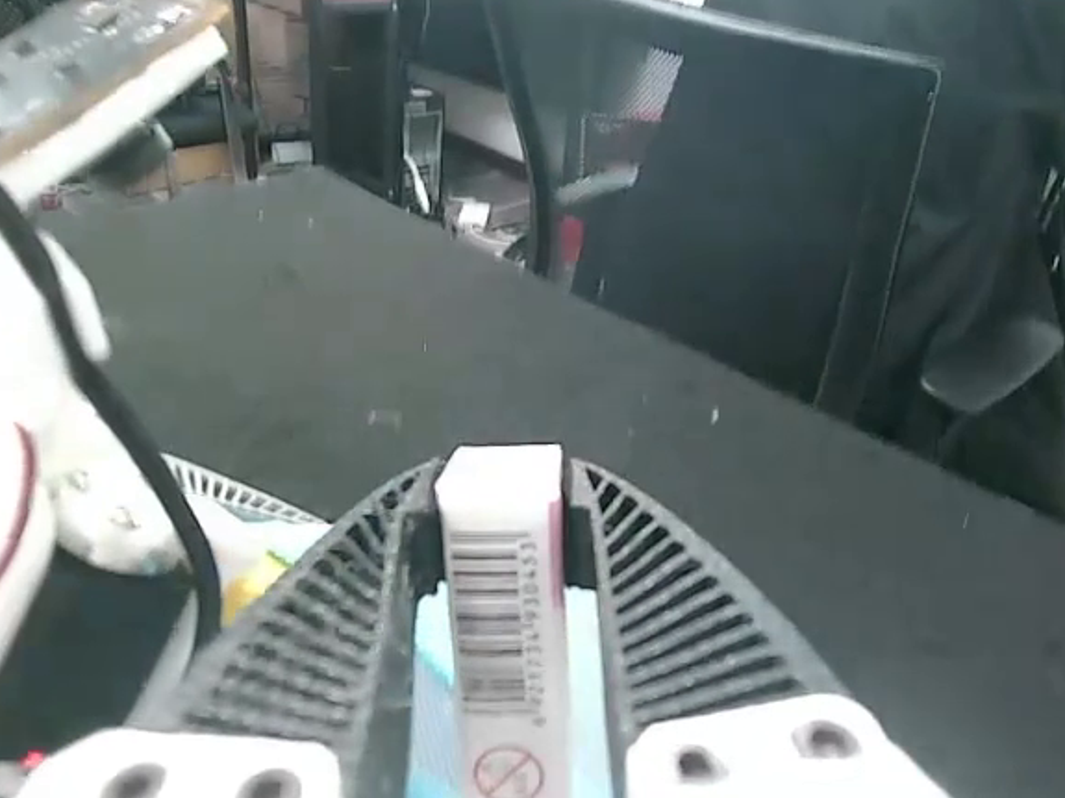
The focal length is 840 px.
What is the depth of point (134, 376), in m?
0.428
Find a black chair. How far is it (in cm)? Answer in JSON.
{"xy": [747, 195], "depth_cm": 65.9}
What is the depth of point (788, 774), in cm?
7.2
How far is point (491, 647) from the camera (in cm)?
12.7
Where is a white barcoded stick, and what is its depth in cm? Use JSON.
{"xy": [502, 602], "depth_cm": 12.5}
